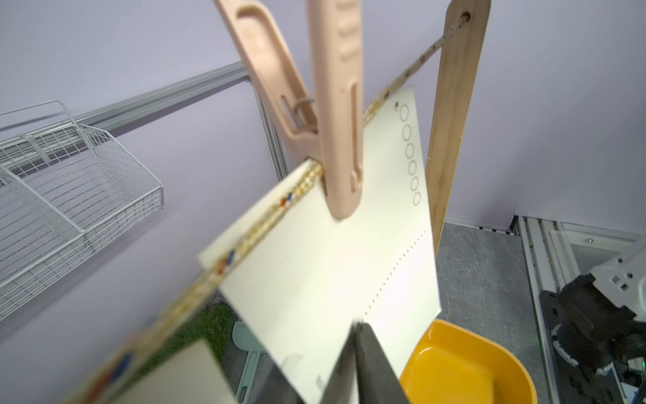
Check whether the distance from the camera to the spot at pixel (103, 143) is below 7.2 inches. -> Nope.
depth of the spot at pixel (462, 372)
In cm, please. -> 37.8
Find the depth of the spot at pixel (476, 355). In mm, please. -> 372
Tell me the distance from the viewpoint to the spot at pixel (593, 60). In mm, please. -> 416
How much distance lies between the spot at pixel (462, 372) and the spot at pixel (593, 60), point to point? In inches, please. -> 21.8
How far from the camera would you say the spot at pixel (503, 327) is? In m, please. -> 0.424
